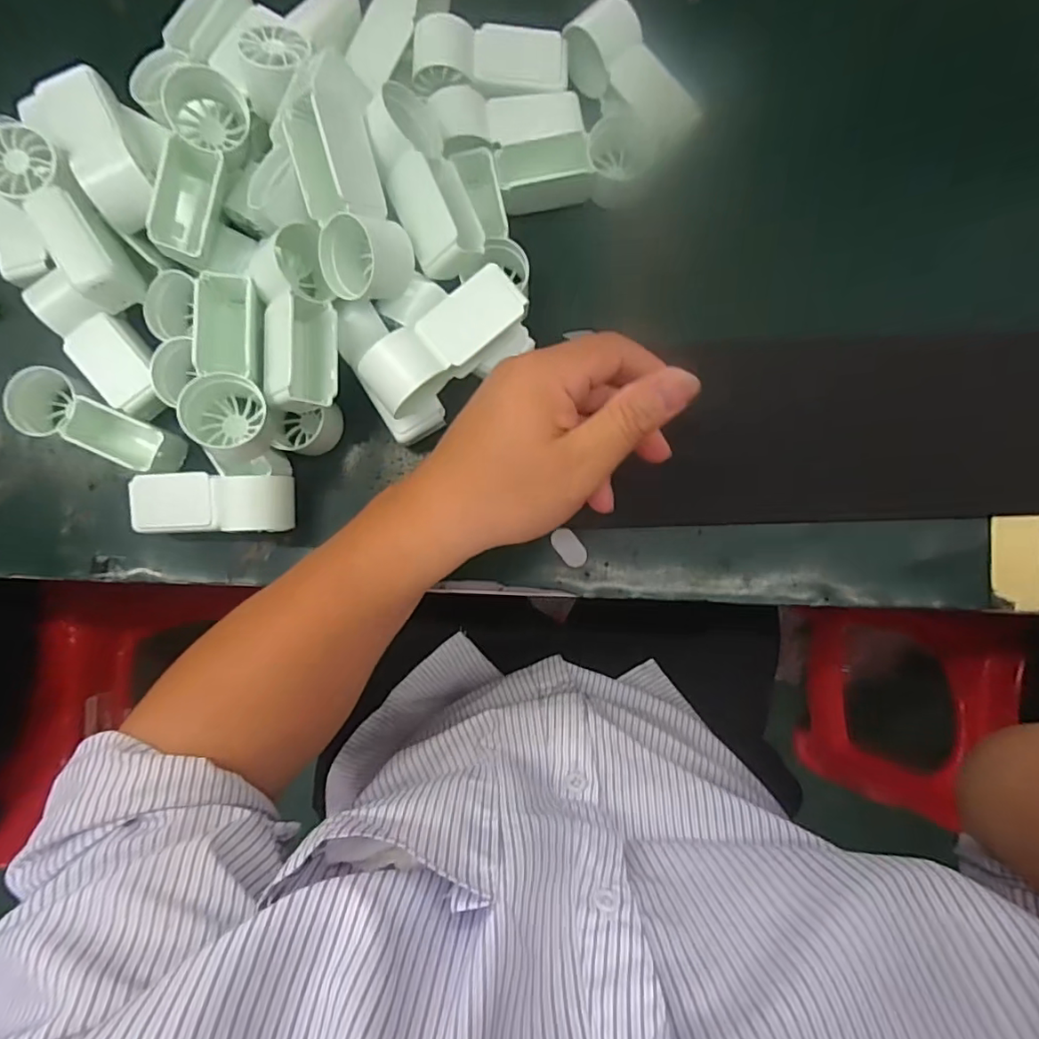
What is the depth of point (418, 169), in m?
0.282
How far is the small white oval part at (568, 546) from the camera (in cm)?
33.7
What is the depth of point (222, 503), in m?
0.311
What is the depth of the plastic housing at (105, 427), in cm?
32.9
